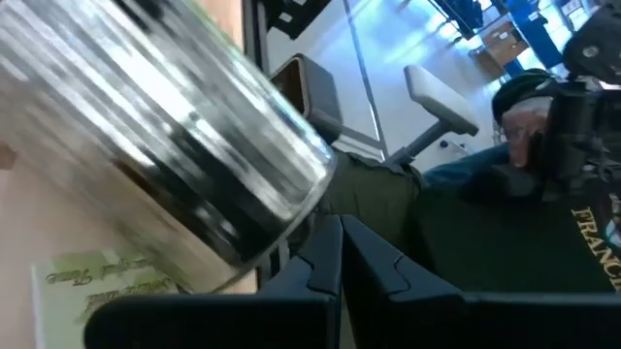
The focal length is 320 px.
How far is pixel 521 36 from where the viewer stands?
3.55 m

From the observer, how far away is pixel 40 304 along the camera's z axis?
3.95 inches

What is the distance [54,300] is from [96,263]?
0.02m

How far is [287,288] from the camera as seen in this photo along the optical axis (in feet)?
0.20

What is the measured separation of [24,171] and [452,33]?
4.36 meters

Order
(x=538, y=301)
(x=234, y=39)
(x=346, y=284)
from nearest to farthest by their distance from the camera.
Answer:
(x=538, y=301)
(x=346, y=284)
(x=234, y=39)

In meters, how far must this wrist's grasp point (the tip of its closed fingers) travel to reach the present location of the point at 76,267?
0.10

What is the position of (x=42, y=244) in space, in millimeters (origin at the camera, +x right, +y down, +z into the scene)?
(-93, 23, 107)

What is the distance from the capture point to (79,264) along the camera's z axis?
111 millimetres

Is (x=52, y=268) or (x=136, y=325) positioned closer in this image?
(x=136, y=325)

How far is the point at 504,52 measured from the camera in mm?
3641

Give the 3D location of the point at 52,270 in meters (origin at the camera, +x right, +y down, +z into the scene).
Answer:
(-0.088, 0.031, 0.106)

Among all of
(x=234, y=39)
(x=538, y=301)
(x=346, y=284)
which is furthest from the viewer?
(x=234, y=39)

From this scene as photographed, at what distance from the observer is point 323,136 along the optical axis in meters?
0.16

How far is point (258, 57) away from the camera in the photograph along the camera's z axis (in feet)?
0.74

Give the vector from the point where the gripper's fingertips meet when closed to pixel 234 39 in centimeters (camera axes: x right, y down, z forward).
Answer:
(-6.4, -11.5, 10.6)

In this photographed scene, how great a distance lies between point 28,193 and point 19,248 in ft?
0.07

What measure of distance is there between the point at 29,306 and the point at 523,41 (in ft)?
14.94

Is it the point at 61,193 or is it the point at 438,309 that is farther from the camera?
the point at 61,193

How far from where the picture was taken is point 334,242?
8.3cm

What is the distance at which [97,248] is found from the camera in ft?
0.38

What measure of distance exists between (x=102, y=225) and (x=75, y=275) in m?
0.02

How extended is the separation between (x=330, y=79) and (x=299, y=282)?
13.4 centimetres

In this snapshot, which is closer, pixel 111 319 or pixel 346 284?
pixel 111 319

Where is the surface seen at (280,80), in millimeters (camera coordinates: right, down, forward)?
(-17, -52, 166)

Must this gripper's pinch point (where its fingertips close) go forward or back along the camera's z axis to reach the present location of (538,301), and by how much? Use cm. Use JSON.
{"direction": "back", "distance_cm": 7.5}
